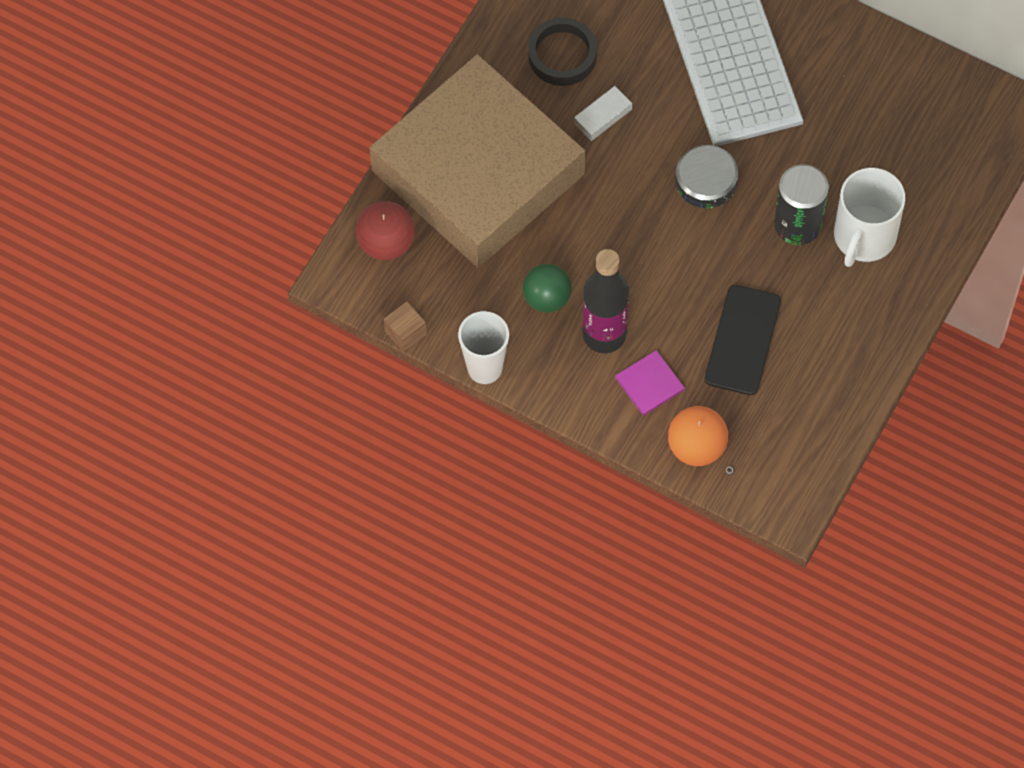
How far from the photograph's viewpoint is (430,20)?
5728mm

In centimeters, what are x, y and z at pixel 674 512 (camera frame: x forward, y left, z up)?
(536.5, -26.0, -20.5)

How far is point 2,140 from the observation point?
5643mm

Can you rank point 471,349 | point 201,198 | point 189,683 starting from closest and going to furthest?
1. point 471,349
2. point 189,683
3. point 201,198

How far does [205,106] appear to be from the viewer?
566.5 centimetres

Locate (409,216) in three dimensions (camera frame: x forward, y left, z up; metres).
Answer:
(4.578, 0.140, 0.228)

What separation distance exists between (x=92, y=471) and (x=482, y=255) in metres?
1.084

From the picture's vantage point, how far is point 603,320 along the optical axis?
4.456 meters

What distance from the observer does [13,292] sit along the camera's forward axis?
5.530 meters

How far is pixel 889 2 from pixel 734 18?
0.219m

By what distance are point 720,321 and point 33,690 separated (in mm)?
1364

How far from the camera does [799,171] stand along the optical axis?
4.525 metres

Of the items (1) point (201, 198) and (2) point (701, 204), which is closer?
(2) point (701, 204)

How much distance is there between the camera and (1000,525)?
5352 mm

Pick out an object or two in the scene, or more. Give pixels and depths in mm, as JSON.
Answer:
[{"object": "cube", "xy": [405, 326], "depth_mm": 4528}, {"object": "can", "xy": [801, 204], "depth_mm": 4506}]

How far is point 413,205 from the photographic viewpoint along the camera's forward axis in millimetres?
4632

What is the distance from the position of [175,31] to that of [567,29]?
3.873 feet

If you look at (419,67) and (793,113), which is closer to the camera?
(793,113)
